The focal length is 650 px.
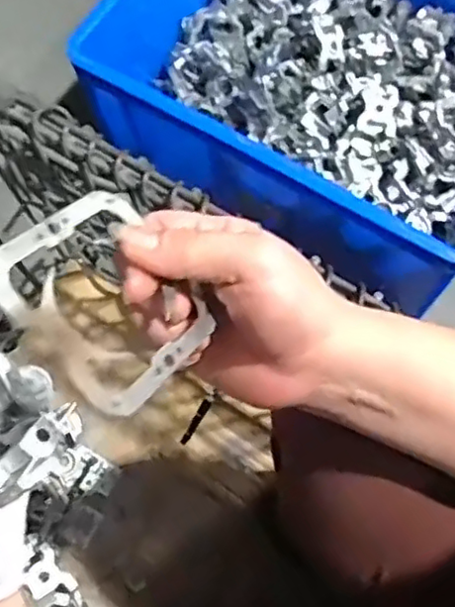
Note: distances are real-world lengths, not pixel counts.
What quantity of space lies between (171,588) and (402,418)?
52.2cm

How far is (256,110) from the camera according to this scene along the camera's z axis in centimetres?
80.0

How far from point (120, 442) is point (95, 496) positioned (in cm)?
6.4

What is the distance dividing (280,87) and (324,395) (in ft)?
2.088

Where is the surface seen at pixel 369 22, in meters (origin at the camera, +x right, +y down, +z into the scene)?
(0.182, -0.360, 0.817)

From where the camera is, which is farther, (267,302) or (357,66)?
(357,66)

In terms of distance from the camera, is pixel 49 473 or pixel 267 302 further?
pixel 49 473

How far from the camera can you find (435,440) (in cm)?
29.7

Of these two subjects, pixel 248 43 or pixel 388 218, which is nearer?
pixel 388 218

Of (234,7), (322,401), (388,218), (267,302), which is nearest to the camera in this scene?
(267,302)

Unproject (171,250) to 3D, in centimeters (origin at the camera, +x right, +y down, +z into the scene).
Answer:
(-2.2, -2.1, 25.8)

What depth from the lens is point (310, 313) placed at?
26.7 cm

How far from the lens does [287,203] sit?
0.777 metres

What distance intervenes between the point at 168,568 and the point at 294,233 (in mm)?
426

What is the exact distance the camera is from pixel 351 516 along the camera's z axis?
0.364 meters

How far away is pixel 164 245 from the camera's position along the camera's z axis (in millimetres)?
259

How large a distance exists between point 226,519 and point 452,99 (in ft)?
1.796

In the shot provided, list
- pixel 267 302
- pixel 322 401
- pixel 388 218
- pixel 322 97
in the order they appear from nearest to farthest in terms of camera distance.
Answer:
pixel 267 302 → pixel 322 401 → pixel 388 218 → pixel 322 97

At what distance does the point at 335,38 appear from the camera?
0.805 metres

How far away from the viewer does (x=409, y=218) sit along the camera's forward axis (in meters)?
0.721

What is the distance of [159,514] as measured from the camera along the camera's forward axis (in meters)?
0.743

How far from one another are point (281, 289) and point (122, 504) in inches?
21.87

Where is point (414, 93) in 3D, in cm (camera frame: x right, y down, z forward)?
(25.3, -28.3, 85.9)
